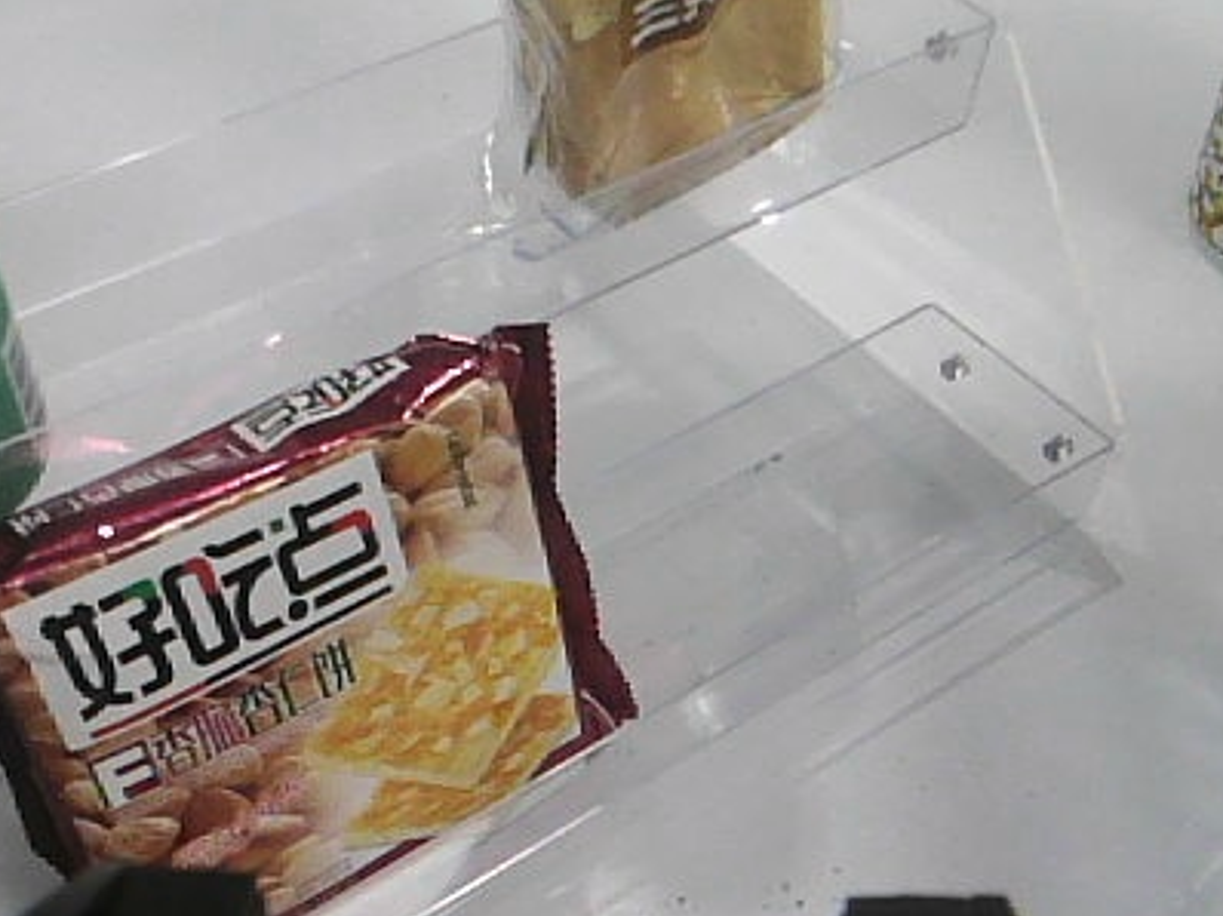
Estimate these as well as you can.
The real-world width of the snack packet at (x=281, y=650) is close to 13.5 centimeters.
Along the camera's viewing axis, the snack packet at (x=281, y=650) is 32.0 centimeters out.
